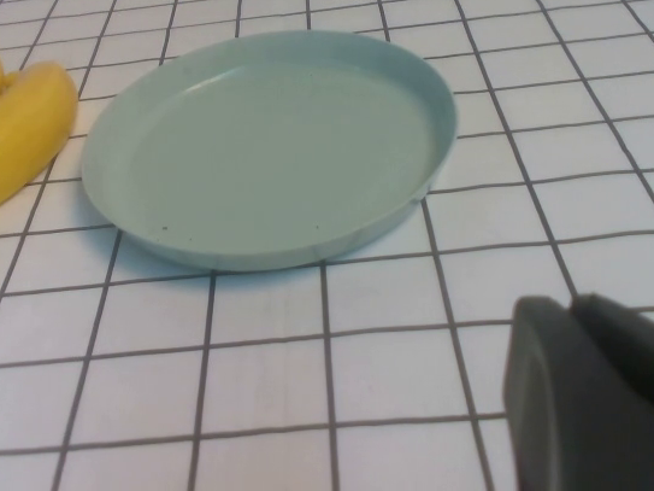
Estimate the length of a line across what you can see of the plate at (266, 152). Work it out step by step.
Real size ≈ 19.1 cm
Opposite edges: (83, 182), (455, 120)
Apparent size = √((455 - 83)² + (182 - 120)²) = 377 px
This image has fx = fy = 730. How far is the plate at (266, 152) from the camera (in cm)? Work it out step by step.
Depth = focal length · real size / apparent size = 730 · 19.1 / 377 = 37.0 cm
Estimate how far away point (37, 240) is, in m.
0.37
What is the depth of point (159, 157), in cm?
40.1
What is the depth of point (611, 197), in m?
0.34
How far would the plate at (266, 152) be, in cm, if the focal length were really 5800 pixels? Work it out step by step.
Depth = focal length · real size / apparent size = 5800 · 19.1 / 377 = 293.8 cm
